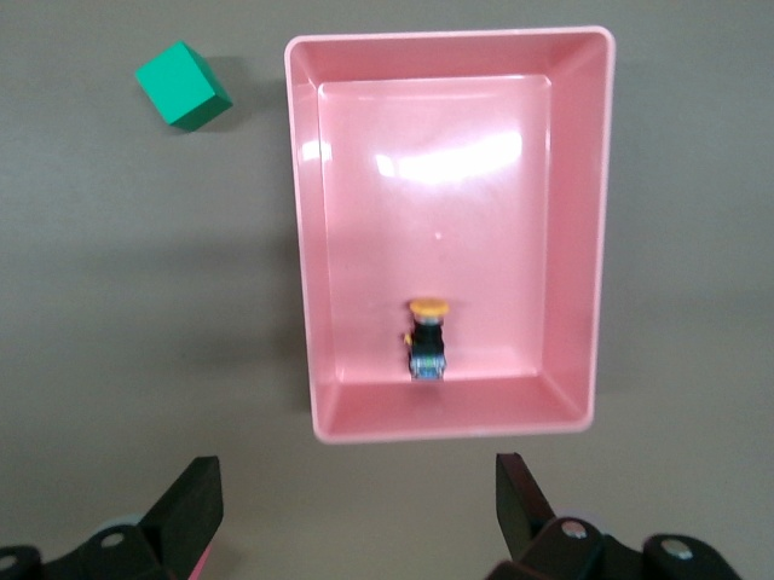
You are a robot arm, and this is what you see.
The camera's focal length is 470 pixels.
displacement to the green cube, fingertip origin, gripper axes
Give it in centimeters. left: 16.1 centimetres, then up: 20.7 centimetres, then forward: 24.6 centimetres
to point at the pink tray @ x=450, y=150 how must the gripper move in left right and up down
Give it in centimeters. right: 7.1 centimetres, then up: 16.1 centimetres
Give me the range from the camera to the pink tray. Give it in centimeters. approximately 44.4 centimetres
